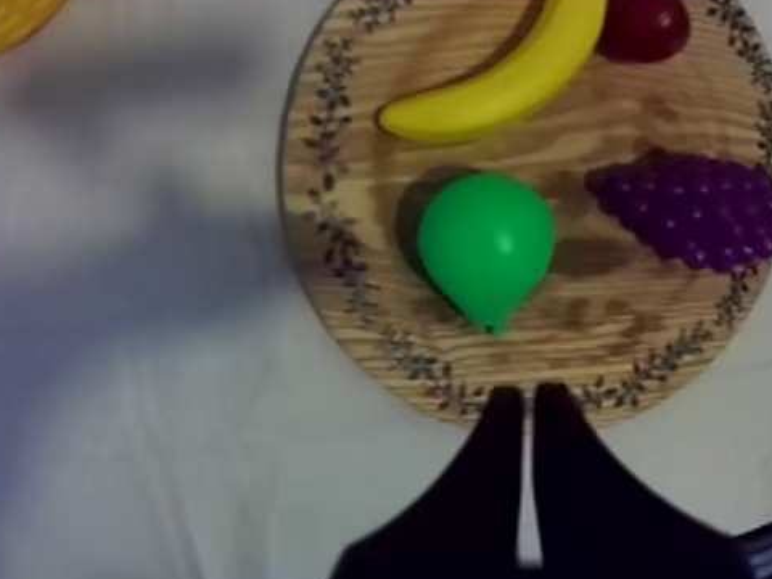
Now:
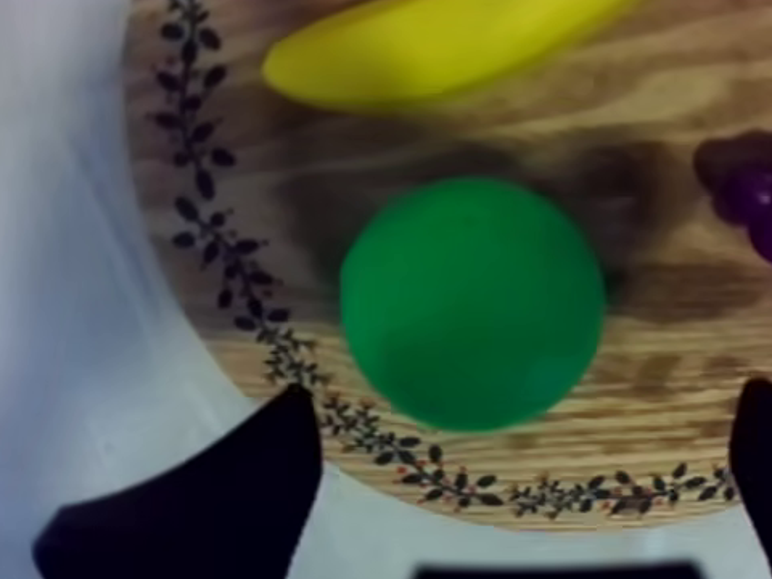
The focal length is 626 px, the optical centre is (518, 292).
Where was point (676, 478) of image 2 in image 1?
[597, 388]
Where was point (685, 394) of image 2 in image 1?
[595, 327]
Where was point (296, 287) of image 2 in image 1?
[374, 249]
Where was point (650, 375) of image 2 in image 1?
[572, 313]
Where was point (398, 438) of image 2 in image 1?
[424, 357]
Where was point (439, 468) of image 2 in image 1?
[449, 382]
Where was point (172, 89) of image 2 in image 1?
[318, 125]
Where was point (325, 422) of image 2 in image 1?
[380, 346]
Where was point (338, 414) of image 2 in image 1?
[389, 339]
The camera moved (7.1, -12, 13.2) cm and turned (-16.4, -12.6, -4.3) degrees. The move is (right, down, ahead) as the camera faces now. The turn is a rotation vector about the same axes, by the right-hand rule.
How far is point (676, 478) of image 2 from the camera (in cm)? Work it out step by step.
In image 1: (597, 388)
Lens distortion: too large to triangulate
Depth ≈ 24.5 cm
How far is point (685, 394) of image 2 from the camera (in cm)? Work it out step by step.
In image 1: (595, 327)
Lens distortion: small
With the camera's turn undone = (595, 327) rotated by (16.4, 12.6, 4.3) degrees = (750, 153)
Shift in y = 153 − 394 = -241 px
Pixels from centre = 153 − 292 = -139 px
Depth = (focal length × move down − pixels from centre × move ahead) / shift = (626 × (-12) − (-139) × 13.2) / (-241) = (-7512 − (-1834.8)) / (-241) = -5677.2 / (-241) = 23.6 cm
